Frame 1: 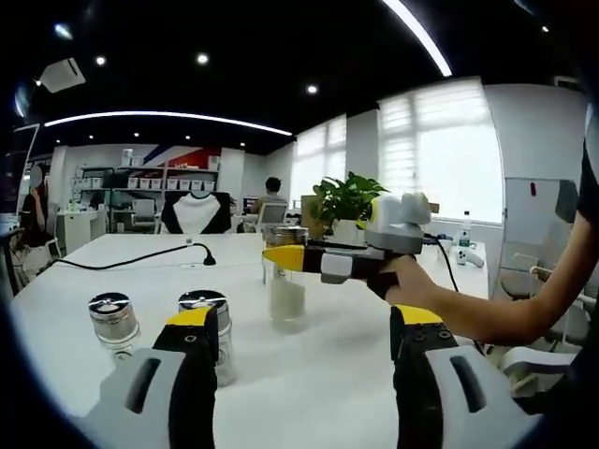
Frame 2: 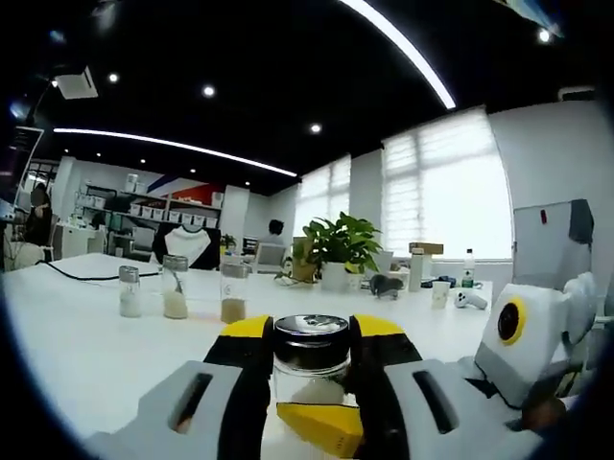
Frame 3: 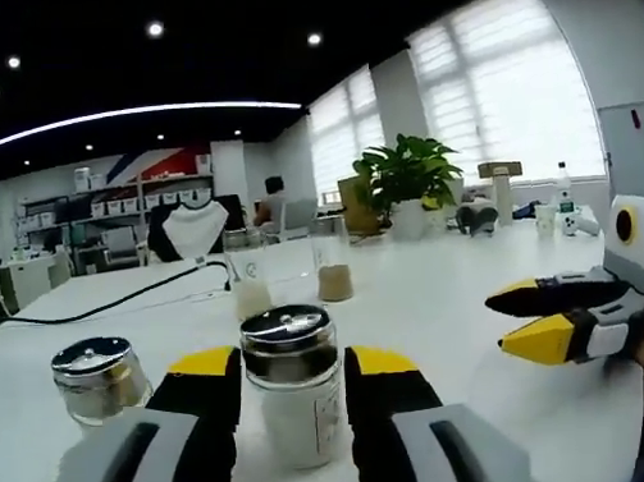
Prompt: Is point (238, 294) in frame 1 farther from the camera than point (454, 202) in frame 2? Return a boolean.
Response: false

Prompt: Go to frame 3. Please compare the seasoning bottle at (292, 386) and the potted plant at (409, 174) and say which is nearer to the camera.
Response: seasoning bottle

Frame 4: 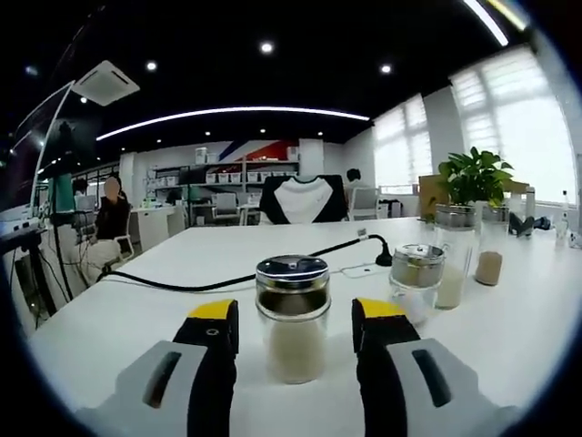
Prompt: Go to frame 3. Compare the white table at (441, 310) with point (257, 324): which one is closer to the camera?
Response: point (257, 324)

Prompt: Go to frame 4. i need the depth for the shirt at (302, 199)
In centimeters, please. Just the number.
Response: 103.3

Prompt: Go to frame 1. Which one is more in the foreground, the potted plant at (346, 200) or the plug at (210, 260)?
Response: plug

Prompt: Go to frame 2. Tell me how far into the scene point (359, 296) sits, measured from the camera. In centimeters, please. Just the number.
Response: 76.5

